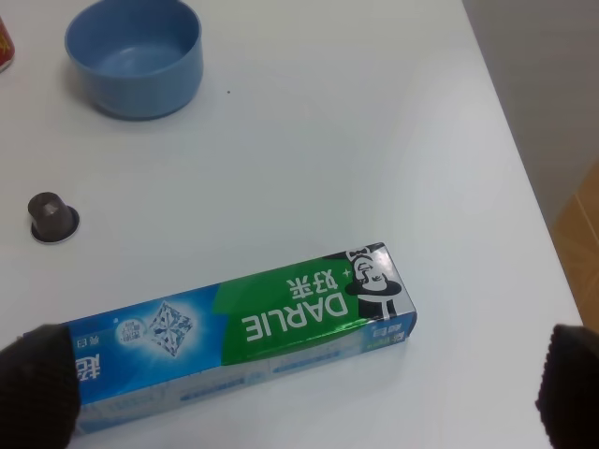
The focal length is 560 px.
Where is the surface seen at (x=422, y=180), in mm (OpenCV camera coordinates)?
(101, -39, 456)

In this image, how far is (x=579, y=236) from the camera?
1243mm

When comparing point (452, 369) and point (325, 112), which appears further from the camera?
point (325, 112)

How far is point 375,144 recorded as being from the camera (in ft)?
1.58

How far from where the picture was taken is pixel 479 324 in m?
0.38

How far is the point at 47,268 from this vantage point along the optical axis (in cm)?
39.9

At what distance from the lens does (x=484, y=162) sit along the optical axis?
1.541ft

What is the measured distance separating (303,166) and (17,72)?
0.958ft

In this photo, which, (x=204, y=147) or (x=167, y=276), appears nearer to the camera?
(x=167, y=276)

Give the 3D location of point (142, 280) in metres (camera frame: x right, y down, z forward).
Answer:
(-0.108, 0.036, 0.393)

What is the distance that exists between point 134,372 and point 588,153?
2.733 ft

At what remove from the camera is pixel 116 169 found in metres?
0.46

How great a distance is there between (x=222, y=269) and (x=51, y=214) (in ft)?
0.41

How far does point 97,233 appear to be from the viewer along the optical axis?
0.42m

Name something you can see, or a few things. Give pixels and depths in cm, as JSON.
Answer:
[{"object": "toothpaste box", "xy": [243, 337], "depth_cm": 31.6}]

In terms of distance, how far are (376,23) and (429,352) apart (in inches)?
14.64

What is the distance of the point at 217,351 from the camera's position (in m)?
0.31
